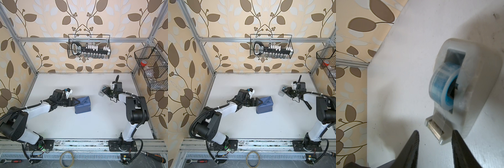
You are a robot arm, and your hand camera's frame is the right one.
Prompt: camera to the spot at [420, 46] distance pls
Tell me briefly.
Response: About 22.0 centimetres from the camera.

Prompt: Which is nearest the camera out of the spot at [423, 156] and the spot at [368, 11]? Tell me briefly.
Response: That's the spot at [423, 156].

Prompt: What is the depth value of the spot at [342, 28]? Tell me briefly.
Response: Somewhere near 44.9 centimetres.

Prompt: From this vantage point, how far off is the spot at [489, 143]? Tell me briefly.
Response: 10.1 centimetres.

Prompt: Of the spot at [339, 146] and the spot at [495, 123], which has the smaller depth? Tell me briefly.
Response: Closer: the spot at [495, 123]

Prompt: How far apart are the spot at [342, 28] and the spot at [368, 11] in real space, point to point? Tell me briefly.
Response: Around 16.4 centimetres.

